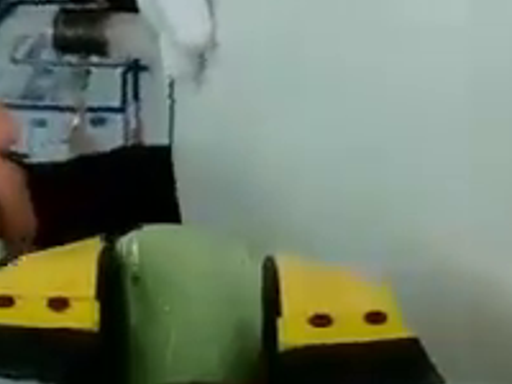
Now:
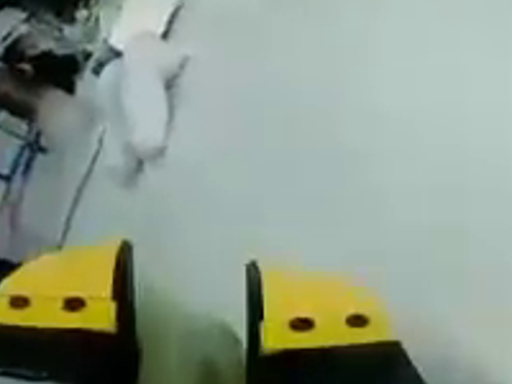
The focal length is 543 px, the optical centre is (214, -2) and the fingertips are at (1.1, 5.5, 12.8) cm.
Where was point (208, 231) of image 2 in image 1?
[262, 122]
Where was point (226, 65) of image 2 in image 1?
out of view
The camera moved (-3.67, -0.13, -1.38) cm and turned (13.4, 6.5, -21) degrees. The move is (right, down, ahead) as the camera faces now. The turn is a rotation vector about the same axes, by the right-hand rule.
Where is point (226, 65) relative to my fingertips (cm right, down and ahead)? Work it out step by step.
In image 1: out of view, so can't triangulate
Depth ≈ 39.2 cm
Right of the camera = (x − centre x) × depth / focal length = (226 − 214) × 39.2 / 543 = 0.9 cm
Down from the camera = (y − centre y) × depth / focal length = (65 − (-2)) × 39.2 / 543 = 4.8 cm
From the fingertips = (right, down, depth) − fingertips = (0.9, 4.8, 39.2) − (1.1, 5.5, 12.8) = (-0.2, -0.7, 26.4) cm
Between the fingers? no
